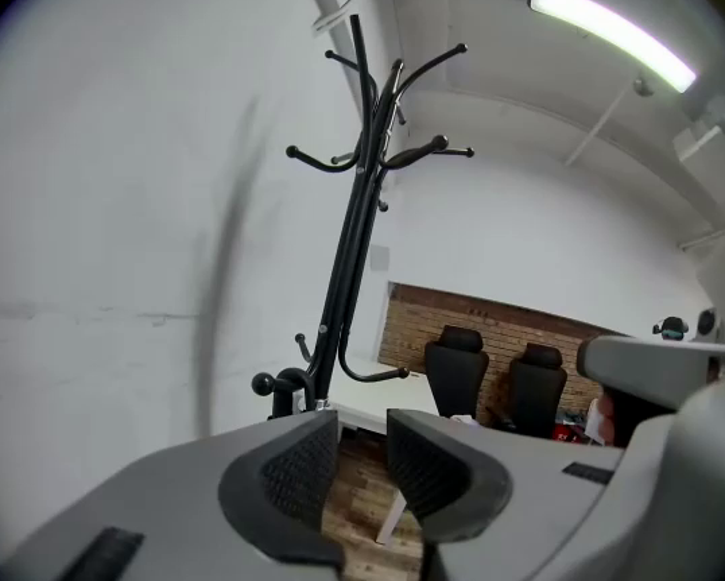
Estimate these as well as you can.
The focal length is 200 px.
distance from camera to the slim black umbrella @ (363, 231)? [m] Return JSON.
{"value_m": 0.310}
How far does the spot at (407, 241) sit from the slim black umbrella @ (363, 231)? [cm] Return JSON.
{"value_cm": 158.6}
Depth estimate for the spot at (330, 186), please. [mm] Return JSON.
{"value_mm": 825}
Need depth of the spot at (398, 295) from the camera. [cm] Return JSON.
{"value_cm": 189.0}
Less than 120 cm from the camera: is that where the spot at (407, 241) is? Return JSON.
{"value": false}
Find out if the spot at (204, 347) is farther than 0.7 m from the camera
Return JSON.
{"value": false}
